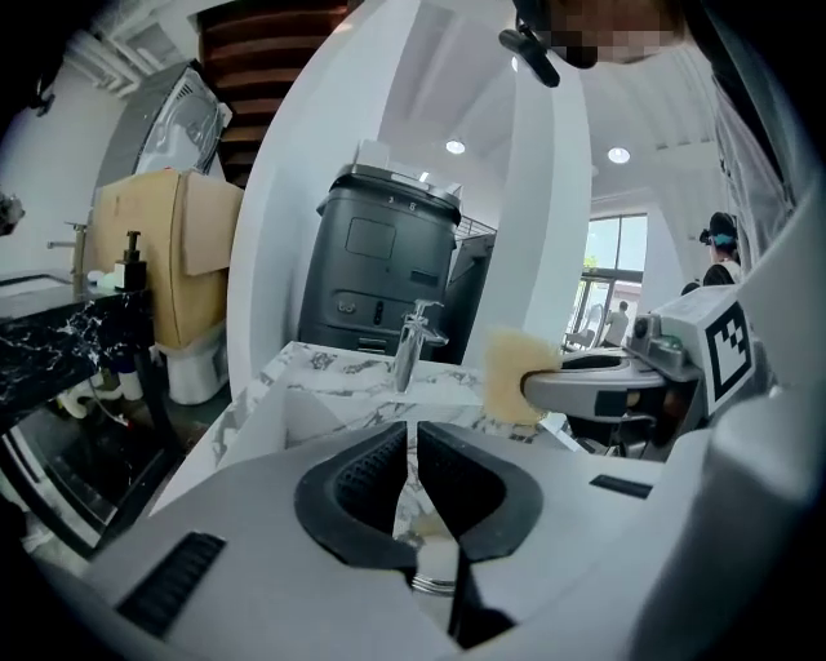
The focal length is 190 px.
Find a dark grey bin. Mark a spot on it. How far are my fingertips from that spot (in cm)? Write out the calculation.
Where the fingertips would meet: pixel (423, 417), depth ≈ 11.0 cm
Dark grey bin: pixel (381, 257), depth ≈ 66.7 cm
Ahead = object depth − fingertip depth = 66.7 − 11.0 = 55.7 cm
Right of the fingertips ≈ -11.0 cm
Down from the fingertips ≈ -30.6 cm
Total distance = √(ahead² + right² + down²) = √(55.7² + (-11.0)² + (-30.6)²) = 64.5 cm
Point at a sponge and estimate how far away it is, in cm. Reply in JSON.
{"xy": [513, 376], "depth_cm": 14.6}
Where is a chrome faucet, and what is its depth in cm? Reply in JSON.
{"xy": [414, 340], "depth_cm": 34.0}
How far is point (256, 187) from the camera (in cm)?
43.9
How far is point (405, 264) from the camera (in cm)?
69.9
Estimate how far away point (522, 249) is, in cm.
54.7
